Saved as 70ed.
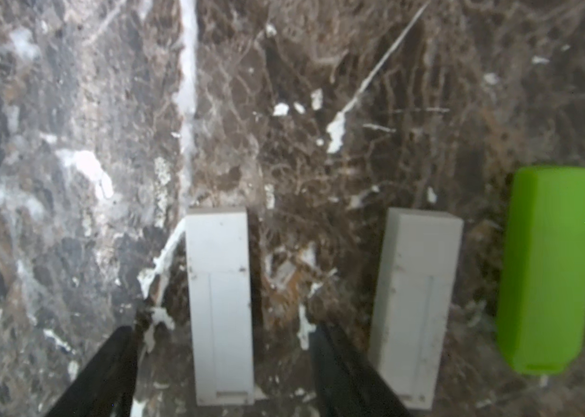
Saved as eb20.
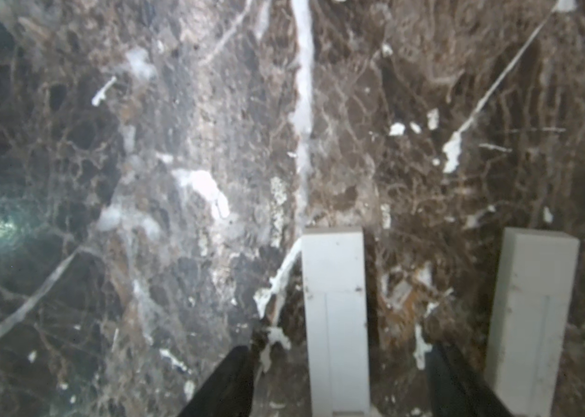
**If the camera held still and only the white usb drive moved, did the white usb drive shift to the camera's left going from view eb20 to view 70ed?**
yes

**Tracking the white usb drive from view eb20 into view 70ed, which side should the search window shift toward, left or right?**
left

